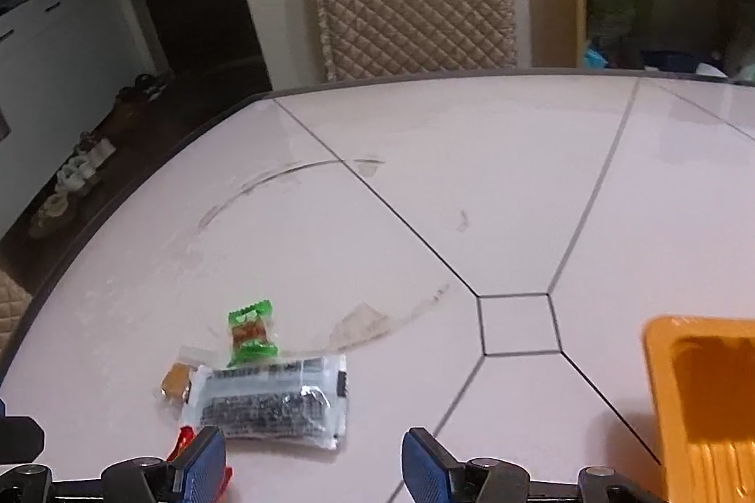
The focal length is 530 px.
* **the black packet width:** 4.4 cm
* **the black packet depth (from camera):** 26.1 cm
* **distance between the orange basket seen at (736, 389) and the black packet seen at (273, 403):** 23.2 cm
